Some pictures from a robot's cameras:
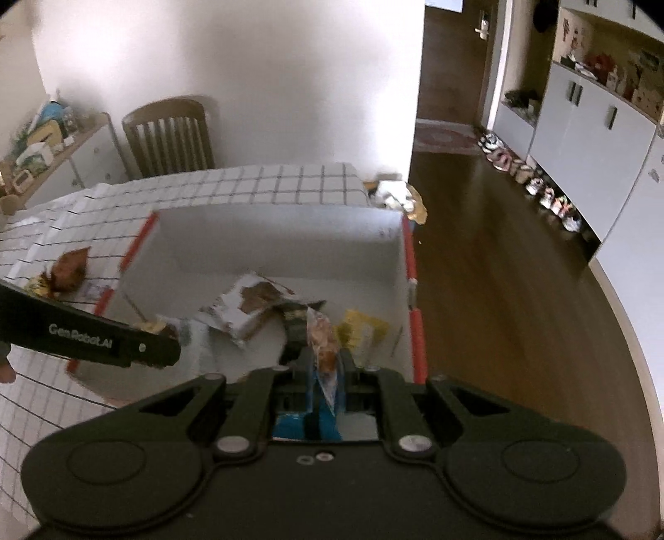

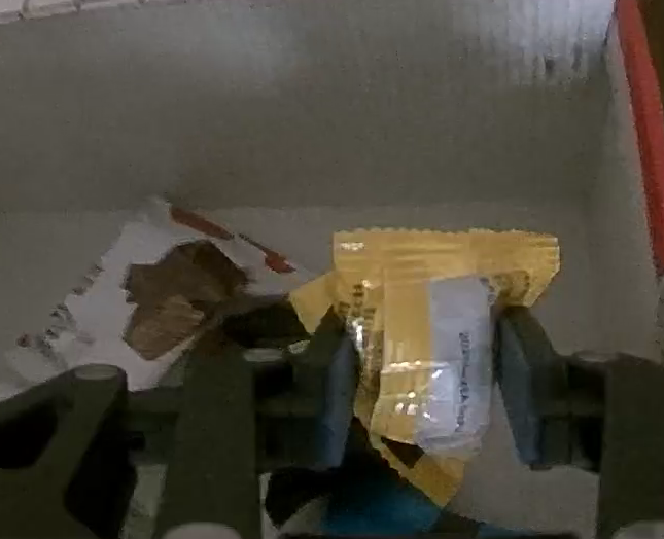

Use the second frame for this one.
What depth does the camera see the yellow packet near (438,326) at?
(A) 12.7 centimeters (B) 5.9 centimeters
(A) 12.7 centimeters
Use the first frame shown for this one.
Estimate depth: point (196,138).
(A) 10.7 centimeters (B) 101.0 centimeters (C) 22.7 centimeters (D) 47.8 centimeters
(B) 101.0 centimeters
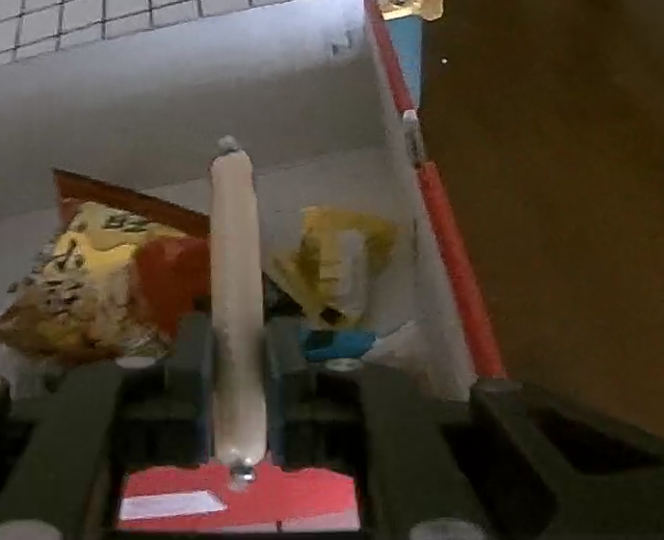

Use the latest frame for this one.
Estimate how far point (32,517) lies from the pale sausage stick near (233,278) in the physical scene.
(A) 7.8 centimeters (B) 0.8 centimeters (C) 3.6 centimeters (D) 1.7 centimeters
(A) 7.8 centimeters
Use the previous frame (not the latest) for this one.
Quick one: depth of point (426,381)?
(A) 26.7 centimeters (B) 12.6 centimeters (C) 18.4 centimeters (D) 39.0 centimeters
(B) 12.6 centimeters
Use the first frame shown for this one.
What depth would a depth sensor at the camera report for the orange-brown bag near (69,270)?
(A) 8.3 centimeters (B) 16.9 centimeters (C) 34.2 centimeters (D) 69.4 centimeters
(C) 34.2 centimeters
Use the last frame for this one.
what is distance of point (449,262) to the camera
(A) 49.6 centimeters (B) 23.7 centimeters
(B) 23.7 centimeters
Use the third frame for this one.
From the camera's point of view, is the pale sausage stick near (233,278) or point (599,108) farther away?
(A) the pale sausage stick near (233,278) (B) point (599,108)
(B) point (599,108)
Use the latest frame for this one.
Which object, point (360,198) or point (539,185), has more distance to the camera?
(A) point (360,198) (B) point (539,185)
(B) point (539,185)
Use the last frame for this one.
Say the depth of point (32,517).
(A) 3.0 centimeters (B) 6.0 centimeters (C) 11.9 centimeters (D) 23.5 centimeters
(B) 6.0 centimeters
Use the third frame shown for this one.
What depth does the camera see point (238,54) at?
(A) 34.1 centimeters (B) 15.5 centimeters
(A) 34.1 centimeters
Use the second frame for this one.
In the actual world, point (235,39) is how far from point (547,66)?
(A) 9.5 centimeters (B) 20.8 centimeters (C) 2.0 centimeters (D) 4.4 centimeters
(A) 9.5 centimeters
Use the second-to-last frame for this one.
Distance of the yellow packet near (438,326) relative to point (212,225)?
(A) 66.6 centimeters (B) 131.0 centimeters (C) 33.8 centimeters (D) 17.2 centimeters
(D) 17.2 centimeters
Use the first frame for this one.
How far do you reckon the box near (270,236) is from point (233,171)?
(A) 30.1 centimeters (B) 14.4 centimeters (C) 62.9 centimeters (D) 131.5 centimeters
(A) 30.1 centimeters
